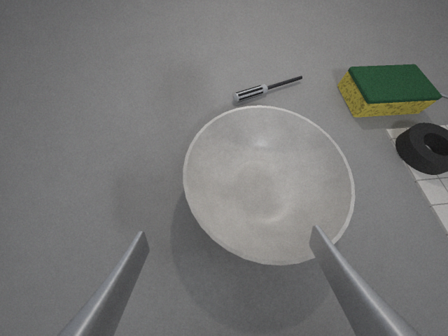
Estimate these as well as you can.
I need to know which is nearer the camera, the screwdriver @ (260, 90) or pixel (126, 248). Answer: pixel (126, 248)
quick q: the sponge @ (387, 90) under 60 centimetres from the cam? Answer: Yes
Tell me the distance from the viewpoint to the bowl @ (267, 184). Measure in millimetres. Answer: 203
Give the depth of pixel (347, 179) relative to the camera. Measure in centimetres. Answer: 16.4
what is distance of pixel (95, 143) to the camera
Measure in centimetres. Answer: 22.3
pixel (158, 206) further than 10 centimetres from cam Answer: Yes
